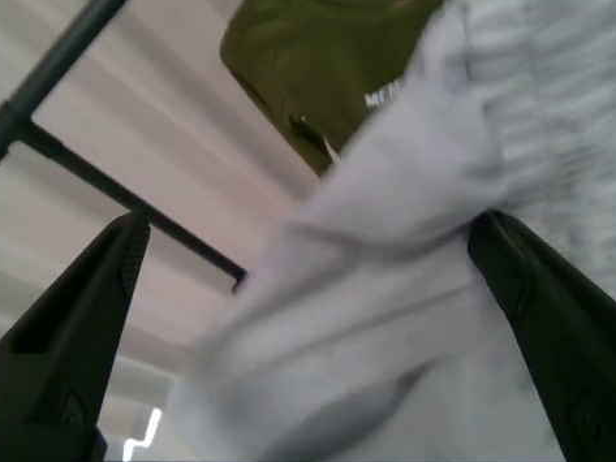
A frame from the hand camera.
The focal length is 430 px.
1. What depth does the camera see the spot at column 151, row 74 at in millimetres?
1076 millimeters.
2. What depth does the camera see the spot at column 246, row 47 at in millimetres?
587 millimeters.
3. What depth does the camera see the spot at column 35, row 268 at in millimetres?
1175 millimeters.
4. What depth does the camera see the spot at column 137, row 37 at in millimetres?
1014 millimeters.
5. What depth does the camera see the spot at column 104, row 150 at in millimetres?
1129 millimeters.
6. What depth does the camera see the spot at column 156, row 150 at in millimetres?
1194 millimeters.
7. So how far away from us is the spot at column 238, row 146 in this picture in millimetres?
1291 millimeters.
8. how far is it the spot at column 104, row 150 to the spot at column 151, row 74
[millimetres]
247 millimeters.
